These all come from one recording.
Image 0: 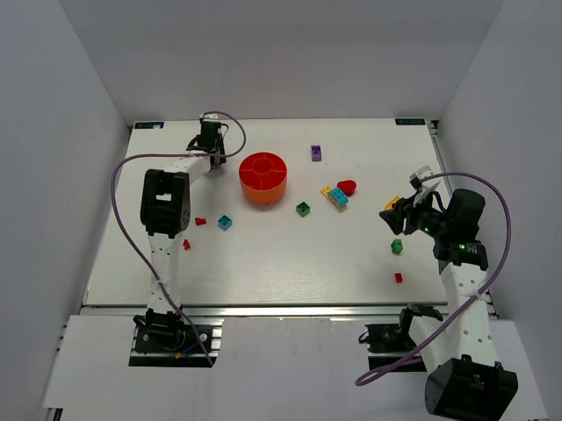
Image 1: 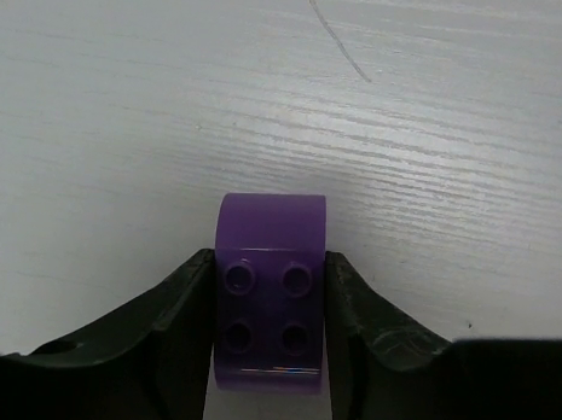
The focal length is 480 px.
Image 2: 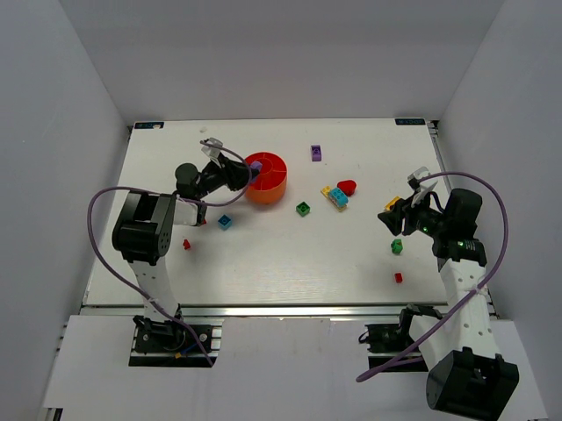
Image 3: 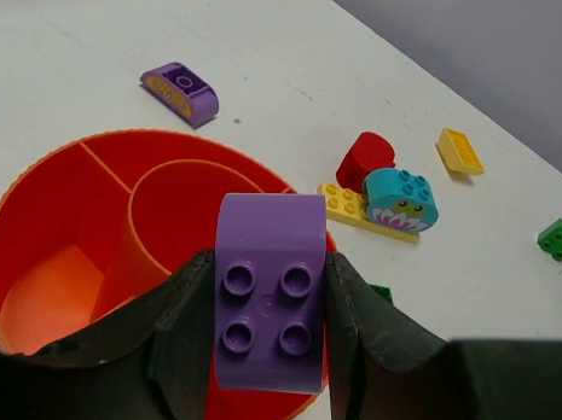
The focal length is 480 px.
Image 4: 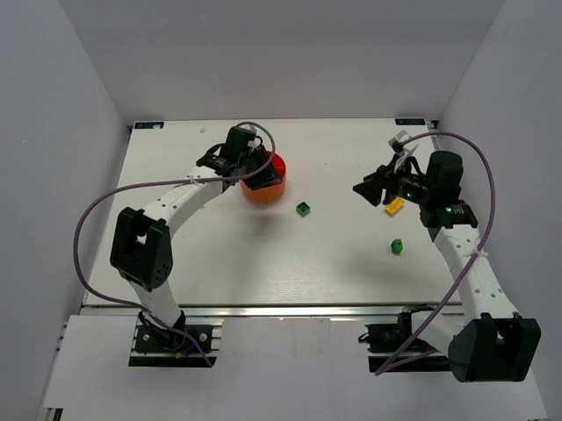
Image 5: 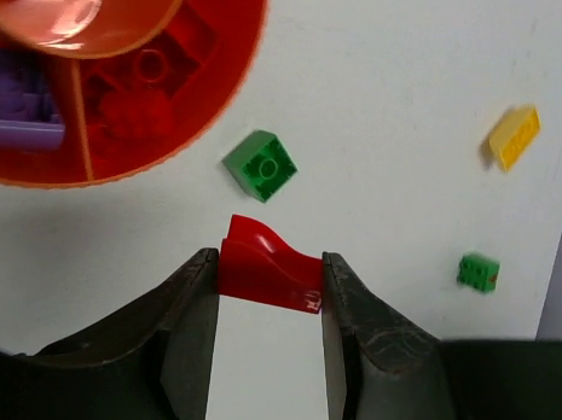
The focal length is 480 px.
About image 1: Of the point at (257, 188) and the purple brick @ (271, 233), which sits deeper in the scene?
the point at (257, 188)

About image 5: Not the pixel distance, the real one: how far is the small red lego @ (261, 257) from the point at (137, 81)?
9.9 cm

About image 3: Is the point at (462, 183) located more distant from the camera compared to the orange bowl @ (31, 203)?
yes

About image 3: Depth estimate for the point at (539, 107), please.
69.4 cm

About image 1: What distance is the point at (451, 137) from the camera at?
14.7 cm

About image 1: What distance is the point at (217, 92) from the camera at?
15.3 cm

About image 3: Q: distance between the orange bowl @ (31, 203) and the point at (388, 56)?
58.2 cm

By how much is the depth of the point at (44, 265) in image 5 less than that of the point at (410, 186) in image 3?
12.6 cm

